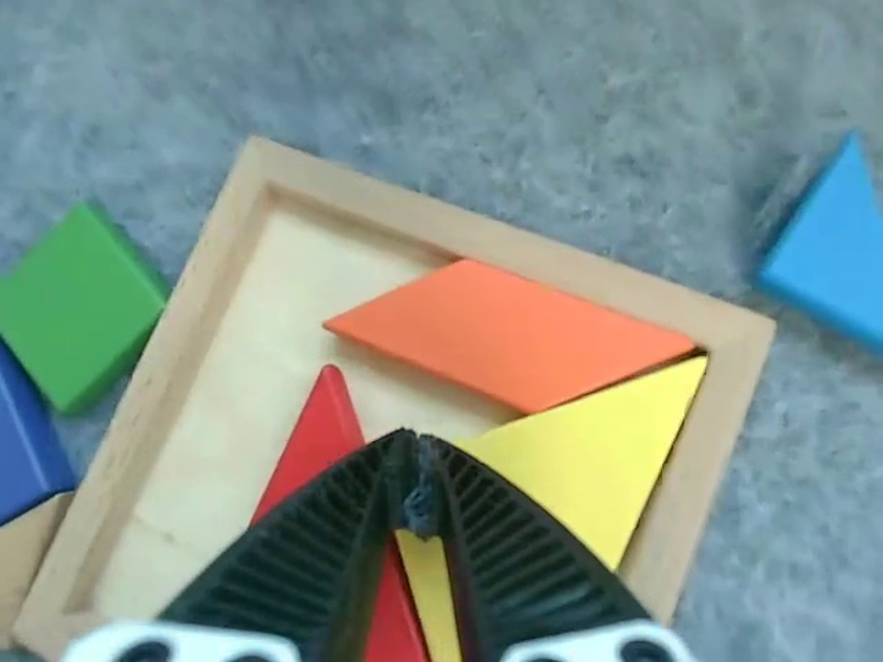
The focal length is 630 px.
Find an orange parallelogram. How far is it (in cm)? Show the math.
Location: (511, 337)
Edge pixels: (488, 396), (529, 280)
Apparent size = sqrt((529 - 488)**2 + (396 - 280)**2) = 123 px
True size ~ 2.8 cm
Distance = focal length * true size / apparent size = 630 * 2.8 / 123 = 14.3 cm
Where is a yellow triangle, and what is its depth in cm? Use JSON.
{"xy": [607, 455], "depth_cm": 13.5}
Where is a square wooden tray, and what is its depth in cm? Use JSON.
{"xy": [178, 345], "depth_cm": 16.0}
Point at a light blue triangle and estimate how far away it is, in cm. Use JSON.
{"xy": [828, 248], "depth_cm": 13.3}
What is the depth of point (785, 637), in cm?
12.8
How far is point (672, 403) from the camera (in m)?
0.135
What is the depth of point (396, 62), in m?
0.171
